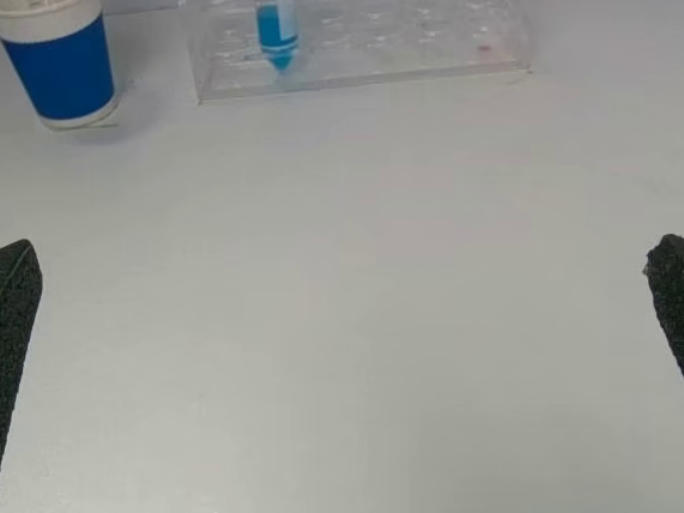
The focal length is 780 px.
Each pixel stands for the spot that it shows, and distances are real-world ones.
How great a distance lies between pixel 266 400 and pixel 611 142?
270 mm

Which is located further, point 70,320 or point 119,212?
point 119,212

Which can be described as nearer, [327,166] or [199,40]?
[327,166]

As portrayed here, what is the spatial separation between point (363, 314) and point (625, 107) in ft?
0.788

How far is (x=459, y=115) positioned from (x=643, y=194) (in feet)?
0.429

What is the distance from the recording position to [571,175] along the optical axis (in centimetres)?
45.6

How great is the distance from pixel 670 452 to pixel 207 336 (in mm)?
212

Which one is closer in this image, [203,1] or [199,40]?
[199,40]

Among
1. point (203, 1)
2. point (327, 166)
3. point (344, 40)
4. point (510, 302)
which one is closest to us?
point (510, 302)

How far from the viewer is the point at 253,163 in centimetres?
49.0

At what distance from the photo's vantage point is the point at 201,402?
34.9 cm

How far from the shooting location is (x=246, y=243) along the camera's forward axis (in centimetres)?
43.1

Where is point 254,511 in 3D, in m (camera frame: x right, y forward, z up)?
(-0.036, 0.307, -0.103)

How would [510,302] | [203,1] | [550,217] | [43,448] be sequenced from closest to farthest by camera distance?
[43,448]
[510,302]
[550,217]
[203,1]

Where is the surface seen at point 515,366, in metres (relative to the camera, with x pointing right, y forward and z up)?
(0.078, 0.353, -0.050)

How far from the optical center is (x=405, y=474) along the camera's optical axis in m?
0.315

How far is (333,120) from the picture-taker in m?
0.520

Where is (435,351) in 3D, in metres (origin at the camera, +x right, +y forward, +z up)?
(0.043, 0.362, -0.045)

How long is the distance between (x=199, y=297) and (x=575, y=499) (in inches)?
8.12

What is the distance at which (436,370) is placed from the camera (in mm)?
354

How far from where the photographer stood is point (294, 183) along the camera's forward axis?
0.469 meters

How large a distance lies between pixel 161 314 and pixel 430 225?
0.154m

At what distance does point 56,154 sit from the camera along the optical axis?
0.516 meters
